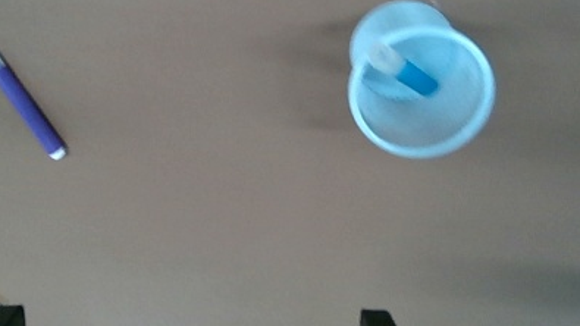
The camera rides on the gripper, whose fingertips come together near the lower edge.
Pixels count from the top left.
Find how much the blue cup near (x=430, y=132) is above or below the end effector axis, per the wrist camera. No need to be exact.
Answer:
Move 20 mm up.
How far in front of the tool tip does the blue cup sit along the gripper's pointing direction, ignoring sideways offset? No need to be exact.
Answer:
Around 242 mm to go.
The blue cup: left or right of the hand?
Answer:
My answer: right.
